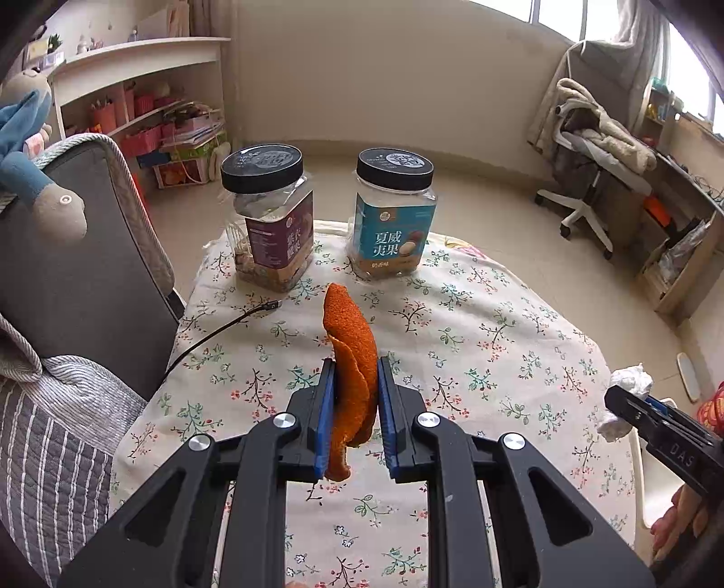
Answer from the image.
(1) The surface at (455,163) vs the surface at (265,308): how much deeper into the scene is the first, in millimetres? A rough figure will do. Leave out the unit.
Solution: 1055
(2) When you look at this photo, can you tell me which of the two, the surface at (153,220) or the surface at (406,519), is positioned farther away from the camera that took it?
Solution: surface at (153,220)
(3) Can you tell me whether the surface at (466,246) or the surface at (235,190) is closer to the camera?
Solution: surface at (235,190)
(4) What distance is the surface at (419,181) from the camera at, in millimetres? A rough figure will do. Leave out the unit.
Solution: 286
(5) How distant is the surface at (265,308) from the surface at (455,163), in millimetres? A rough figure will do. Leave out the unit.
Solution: 1478
